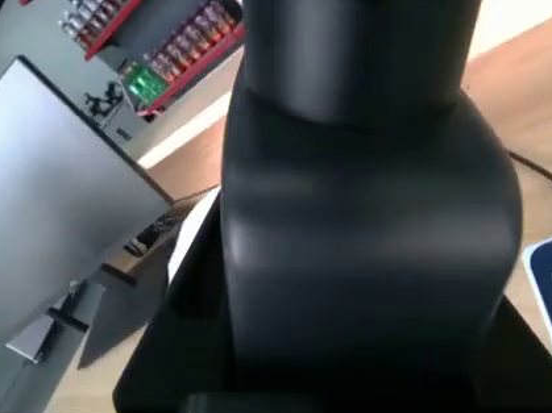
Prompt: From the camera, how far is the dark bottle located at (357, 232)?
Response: ~5.4 cm

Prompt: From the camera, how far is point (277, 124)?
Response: ~6.1 cm

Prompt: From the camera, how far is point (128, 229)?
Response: ~72.2 cm

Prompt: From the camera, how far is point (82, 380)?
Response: ~80.3 cm

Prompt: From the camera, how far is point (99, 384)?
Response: ~74.3 cm

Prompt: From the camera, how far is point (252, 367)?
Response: ~6.7 cm

